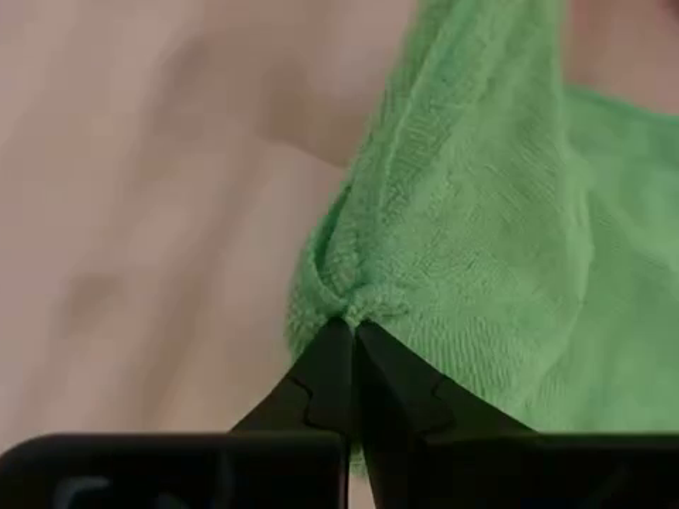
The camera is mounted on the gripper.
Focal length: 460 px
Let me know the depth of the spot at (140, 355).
0.165 m
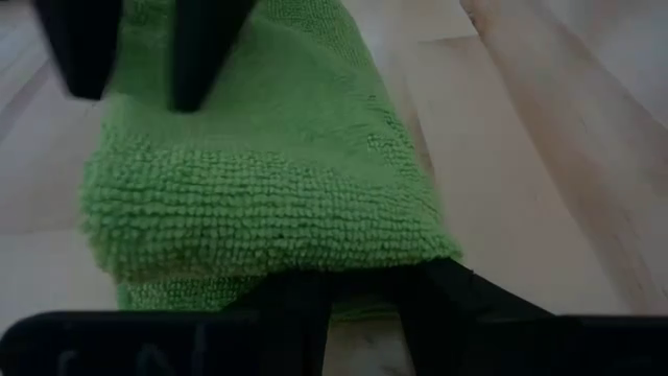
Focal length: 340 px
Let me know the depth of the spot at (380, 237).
0.081 m
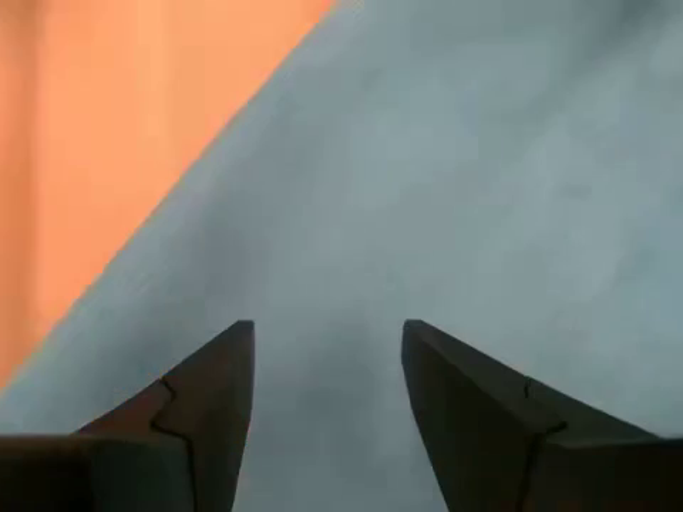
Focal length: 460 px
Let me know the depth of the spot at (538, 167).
0.153 m
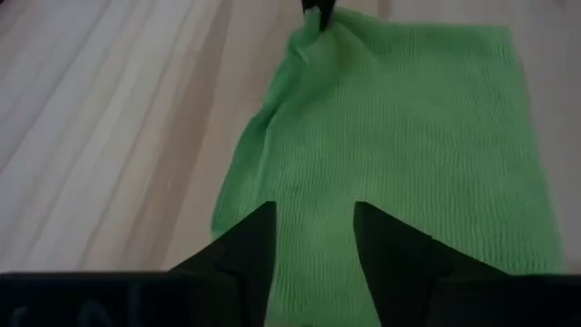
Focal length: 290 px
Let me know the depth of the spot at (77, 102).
0.229 m
